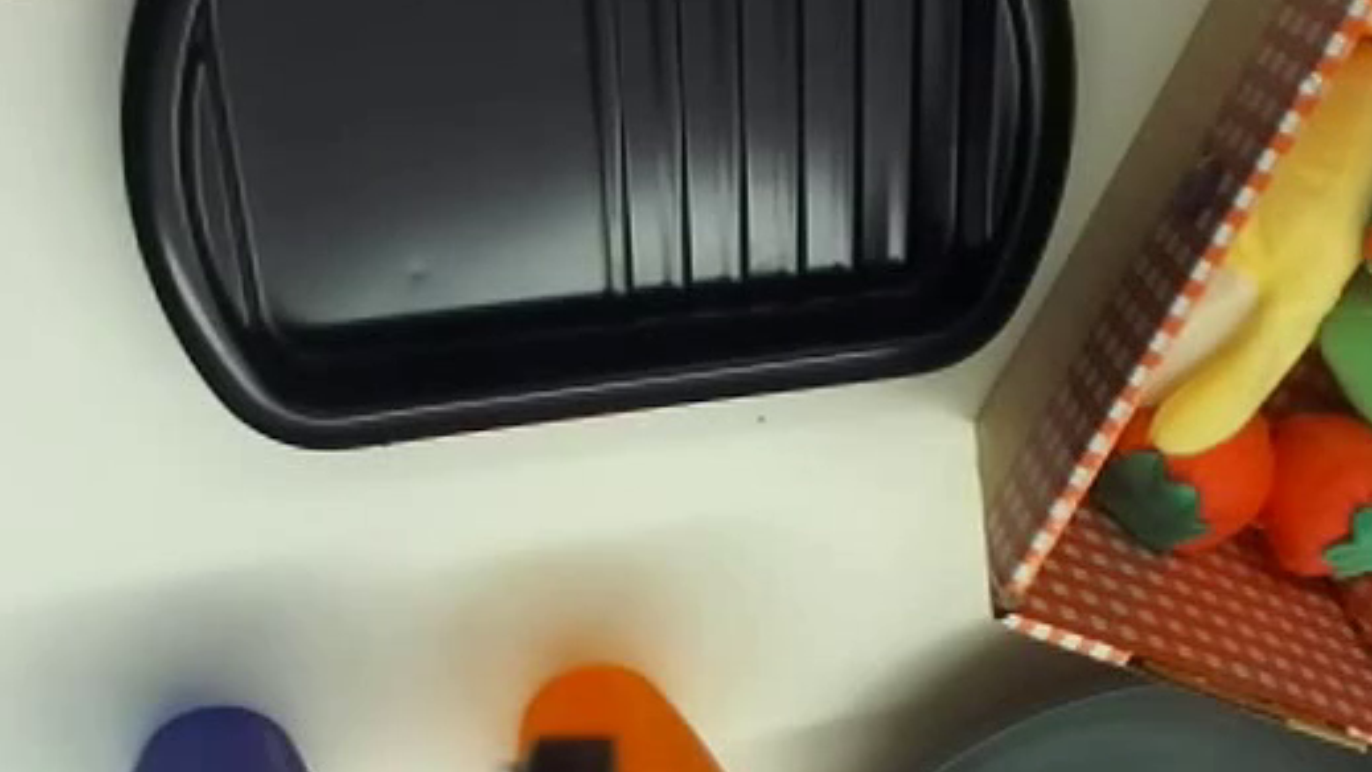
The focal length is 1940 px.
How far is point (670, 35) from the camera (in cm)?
53.8
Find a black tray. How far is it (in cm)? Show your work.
Location: (604, 130)
Opposite edges: (130, 181), (1069, 108)
Apparent size = sqrt((1069 - 130)^2 + (181 - 108)^2) = 942 px
Actual size ≈ 25.4 cm
Distance = focal length * actual size / apparent size = 1940 * 25.4 / 942 = 52.3 cm
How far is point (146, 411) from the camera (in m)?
0.560
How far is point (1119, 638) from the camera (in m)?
0.561
